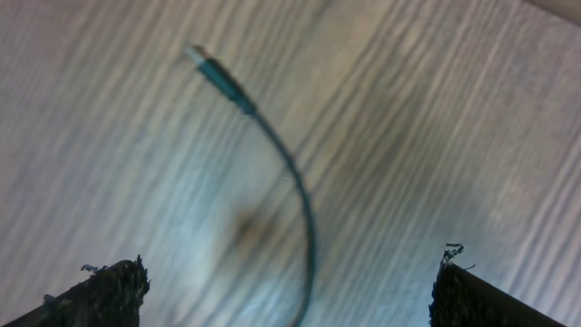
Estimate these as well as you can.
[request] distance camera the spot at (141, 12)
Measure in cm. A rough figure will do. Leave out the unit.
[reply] 18
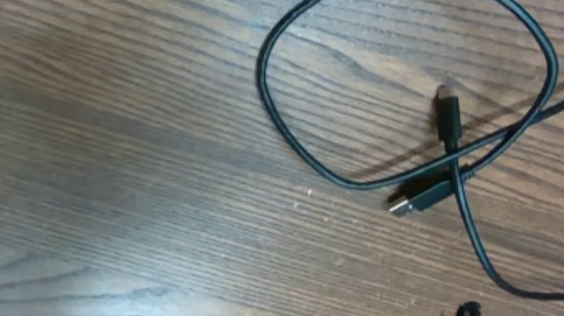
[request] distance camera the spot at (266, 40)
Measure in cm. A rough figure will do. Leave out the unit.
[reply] 28
